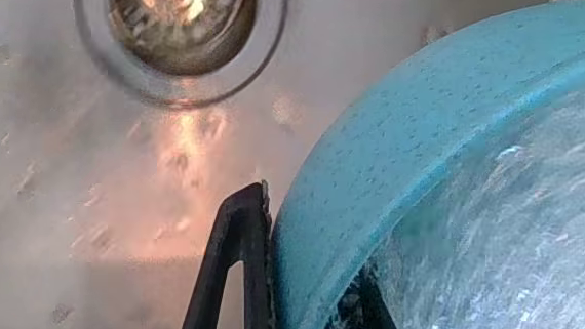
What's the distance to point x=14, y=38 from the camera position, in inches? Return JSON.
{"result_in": 13.3}
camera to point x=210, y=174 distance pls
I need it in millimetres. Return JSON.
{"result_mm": 394}
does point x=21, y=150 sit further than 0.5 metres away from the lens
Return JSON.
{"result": false}
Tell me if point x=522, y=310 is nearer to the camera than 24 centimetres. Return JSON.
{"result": true}
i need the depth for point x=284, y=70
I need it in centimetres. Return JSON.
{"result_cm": 39.7}
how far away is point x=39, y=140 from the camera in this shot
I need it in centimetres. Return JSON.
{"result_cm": 35.3}
